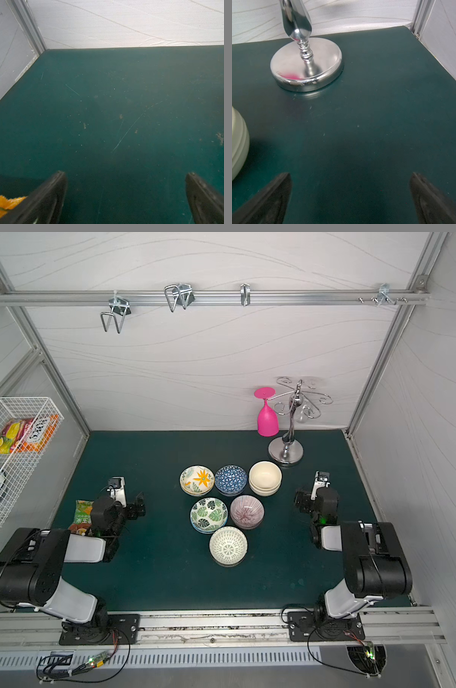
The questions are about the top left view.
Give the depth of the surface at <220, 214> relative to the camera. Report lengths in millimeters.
57
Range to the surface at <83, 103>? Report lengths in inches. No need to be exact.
10
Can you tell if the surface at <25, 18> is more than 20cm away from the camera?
Yes.
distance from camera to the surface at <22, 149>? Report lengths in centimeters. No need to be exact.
20
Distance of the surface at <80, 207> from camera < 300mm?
Yes.
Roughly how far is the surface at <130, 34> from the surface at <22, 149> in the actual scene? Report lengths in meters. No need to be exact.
0.37
